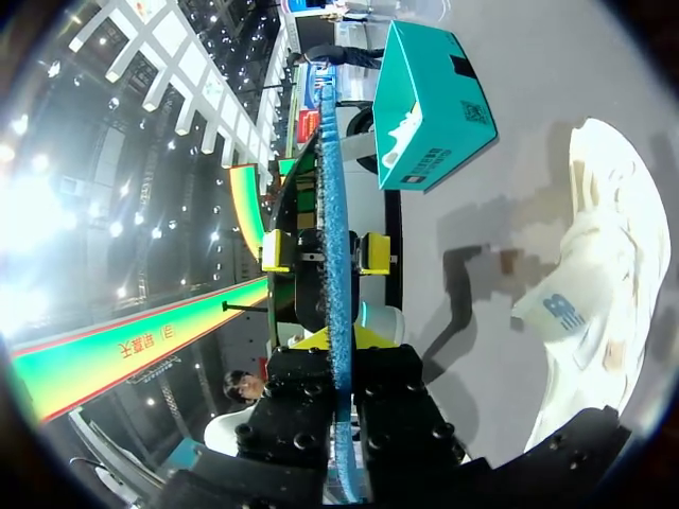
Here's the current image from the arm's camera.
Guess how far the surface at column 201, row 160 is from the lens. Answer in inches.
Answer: Approx. 207.3 inches
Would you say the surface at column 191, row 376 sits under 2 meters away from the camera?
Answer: No
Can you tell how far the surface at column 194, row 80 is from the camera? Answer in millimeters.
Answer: Approx. 3992 millimeters
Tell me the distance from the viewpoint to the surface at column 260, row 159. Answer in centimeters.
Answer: Approx. 691.2 centimeters
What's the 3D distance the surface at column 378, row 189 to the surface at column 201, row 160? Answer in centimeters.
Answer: Approx. 557.9 centimeters
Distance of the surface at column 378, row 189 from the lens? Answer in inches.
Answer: Approx. 102.3 inches
